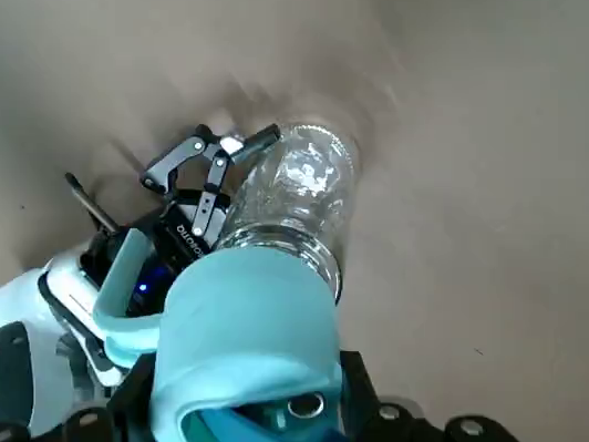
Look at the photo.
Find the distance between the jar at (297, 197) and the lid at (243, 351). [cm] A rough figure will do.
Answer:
Roughly 13 centimeters
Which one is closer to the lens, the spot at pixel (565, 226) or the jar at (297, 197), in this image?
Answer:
The jar at (297, 197)
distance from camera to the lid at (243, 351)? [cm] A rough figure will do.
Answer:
Roughly 12 centimeters
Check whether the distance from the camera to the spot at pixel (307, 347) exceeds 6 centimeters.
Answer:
Yes
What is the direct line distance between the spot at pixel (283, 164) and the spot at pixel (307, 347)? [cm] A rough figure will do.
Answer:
Roughly 16 centimeters
